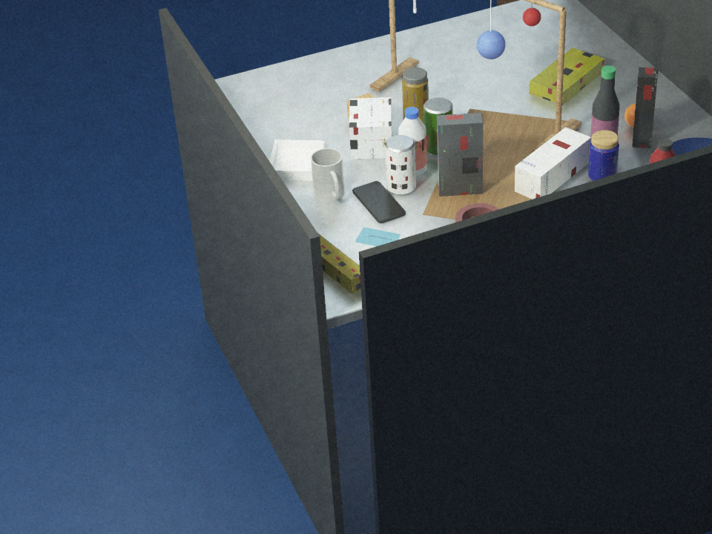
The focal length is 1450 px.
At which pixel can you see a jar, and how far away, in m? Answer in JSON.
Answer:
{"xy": [414, 90], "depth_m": 3.359}

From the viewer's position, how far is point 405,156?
316.7 centimetres

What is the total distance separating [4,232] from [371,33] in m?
1.60

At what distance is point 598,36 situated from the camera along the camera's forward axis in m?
3.72

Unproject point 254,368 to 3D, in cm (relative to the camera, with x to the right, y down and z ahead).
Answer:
(-25.7, 25.5, 365.4)

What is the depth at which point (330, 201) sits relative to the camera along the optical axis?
3228 mm

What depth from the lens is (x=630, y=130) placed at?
11.112 ft

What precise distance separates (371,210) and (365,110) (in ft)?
0.94

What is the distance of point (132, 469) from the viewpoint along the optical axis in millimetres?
3683

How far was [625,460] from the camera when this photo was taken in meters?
3.14

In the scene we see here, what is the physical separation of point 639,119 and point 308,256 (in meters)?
0.93

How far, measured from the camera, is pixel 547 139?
3350 millimetres

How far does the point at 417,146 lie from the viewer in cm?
324.1

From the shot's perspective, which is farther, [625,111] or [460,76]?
[460,76]

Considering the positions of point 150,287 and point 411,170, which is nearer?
point 411,170

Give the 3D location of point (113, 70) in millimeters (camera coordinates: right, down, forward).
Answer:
(-871, -706, 5207)

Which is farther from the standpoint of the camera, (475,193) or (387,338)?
(475,193)

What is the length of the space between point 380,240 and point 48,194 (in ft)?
6.06
